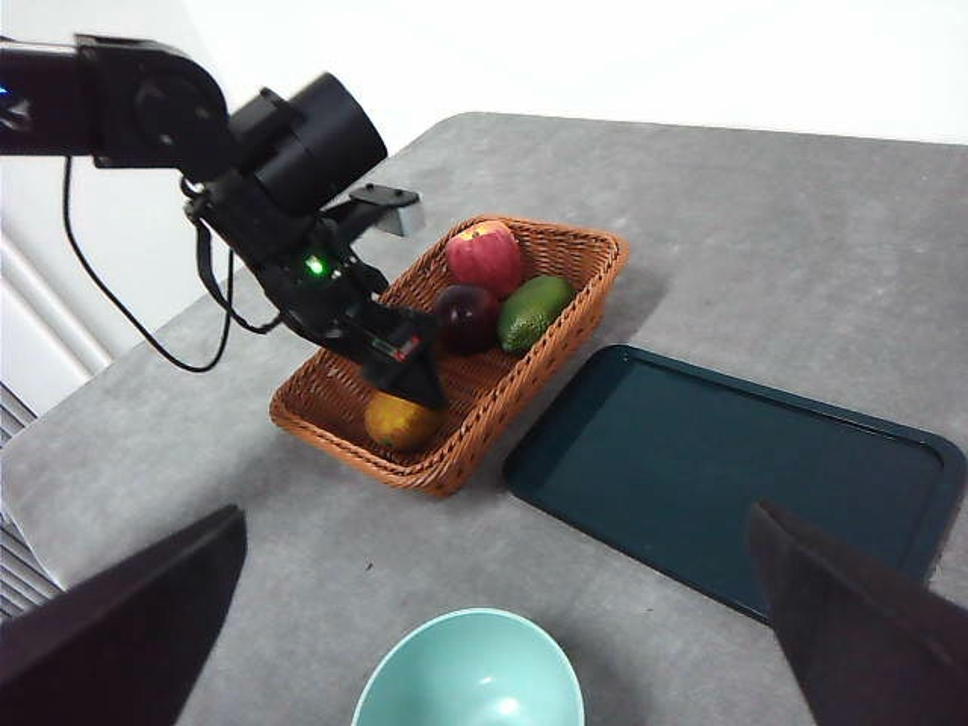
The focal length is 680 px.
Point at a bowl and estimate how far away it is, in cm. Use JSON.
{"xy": [481, 666], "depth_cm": 39.2}
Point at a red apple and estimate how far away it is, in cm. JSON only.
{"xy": [481, 253], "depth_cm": 60.8}
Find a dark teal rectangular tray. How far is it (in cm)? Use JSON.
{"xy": [654, 454], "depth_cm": 48.4}
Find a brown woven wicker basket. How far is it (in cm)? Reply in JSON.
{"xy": [327, 404], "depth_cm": 58.6}
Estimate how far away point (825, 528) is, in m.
0.412
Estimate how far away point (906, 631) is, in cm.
8.1
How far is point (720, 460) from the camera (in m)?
0.466
